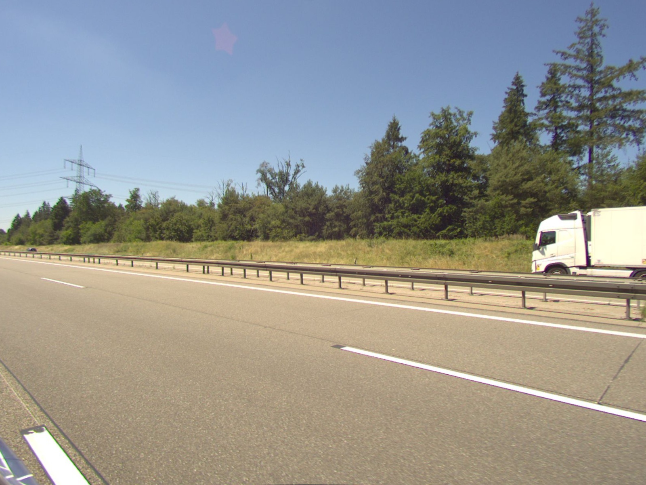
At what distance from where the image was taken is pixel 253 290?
13.6 m

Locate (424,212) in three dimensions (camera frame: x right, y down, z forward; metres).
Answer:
(12.97, -3.71, 51.74)

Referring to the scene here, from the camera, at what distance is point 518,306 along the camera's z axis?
10.0 metres

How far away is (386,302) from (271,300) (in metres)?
3.14

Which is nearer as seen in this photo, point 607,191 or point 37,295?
point 37,295

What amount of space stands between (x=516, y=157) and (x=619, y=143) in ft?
35.8

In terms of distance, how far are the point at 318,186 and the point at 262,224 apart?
12798 millimetres

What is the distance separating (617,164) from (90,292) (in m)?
52.6

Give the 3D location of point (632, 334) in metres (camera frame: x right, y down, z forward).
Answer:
(5.12, 1.48, 6.83)

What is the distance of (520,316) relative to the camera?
8.56 m

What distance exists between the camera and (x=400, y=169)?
56.0m

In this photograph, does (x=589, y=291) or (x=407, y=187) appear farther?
(x=407, y=187)

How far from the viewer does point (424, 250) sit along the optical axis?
38560 mm

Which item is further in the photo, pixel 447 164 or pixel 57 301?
pixel 447 164

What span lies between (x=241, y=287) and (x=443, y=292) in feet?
23.2

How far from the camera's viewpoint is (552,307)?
9871 millimetres

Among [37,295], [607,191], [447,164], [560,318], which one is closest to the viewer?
[560,318]

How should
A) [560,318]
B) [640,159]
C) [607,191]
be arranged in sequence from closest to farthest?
[560,318] < [640,159] < [607,191]

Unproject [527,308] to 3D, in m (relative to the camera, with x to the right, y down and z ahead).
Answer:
(4.78, 1.50, 9.58)

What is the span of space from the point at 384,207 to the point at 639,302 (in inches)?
1814

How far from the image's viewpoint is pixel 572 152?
53.7m

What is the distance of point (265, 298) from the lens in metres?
11.5

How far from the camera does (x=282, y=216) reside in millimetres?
77259
